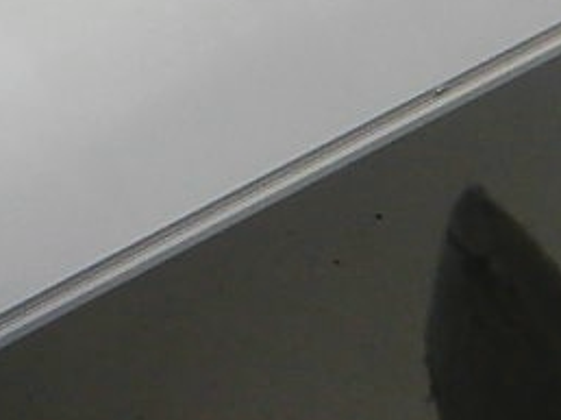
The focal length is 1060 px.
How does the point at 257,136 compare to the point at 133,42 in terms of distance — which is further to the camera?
the point at 257,136

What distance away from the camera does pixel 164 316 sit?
1159mm

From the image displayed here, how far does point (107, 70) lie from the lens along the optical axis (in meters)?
0.401

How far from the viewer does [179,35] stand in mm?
408

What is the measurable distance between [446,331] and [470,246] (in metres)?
0.011

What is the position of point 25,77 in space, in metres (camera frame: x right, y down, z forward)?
(-0.094, -0.048, 0.385)

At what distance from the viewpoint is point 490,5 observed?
47.8 centimetres

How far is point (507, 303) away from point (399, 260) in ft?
3.602

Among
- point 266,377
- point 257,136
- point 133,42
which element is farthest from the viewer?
point 266,377

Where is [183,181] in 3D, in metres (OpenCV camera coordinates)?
(-0.041, -0.012, 0.456)

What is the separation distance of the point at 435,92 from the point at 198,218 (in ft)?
0.404

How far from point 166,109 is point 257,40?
0.046 m

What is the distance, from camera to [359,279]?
46.66 inches

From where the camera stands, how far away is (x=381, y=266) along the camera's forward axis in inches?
46.86

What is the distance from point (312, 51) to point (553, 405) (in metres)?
0.359

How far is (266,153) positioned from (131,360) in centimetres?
71.5

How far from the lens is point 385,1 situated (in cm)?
44.7

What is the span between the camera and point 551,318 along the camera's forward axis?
0.318 feet

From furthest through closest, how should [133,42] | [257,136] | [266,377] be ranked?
1. [266,377]
2. [257,136]
3. [133,42]

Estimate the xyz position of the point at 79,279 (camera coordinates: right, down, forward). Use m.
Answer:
(-0.086, 0.030, 0.460)

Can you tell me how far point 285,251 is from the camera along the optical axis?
1.187 m
